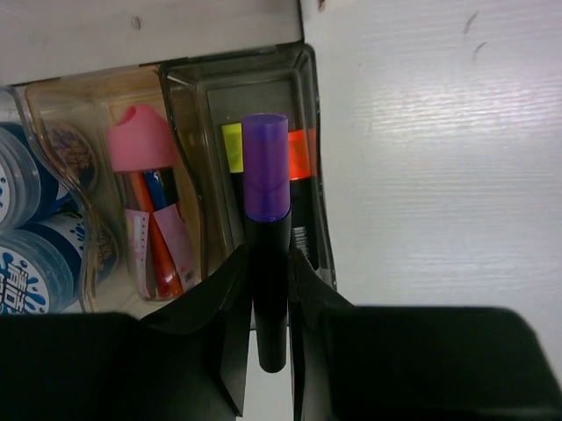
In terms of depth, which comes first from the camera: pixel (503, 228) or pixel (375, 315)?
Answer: Pixel (375, 315).
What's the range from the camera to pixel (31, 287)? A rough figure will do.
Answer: 0.21 meters.
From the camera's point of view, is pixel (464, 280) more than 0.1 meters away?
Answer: Yes.
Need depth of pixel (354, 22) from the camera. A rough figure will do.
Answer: 0.22 meters.
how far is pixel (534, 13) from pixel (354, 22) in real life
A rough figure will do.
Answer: 0.11 meters.
